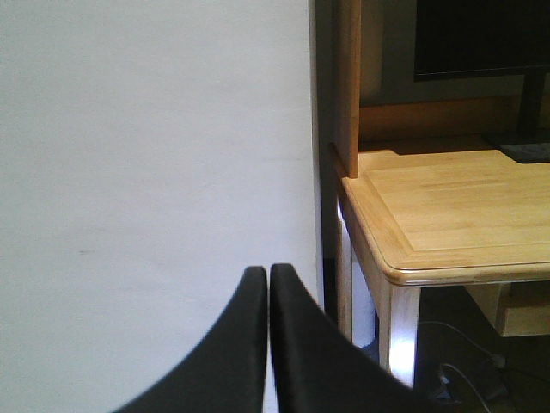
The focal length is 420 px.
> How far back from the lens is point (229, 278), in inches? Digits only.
33.8
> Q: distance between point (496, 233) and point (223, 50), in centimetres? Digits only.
48.0
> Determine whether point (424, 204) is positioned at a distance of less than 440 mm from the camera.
no
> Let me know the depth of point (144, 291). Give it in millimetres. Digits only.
870
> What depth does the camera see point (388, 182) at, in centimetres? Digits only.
73.4
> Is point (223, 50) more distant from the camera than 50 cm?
yes
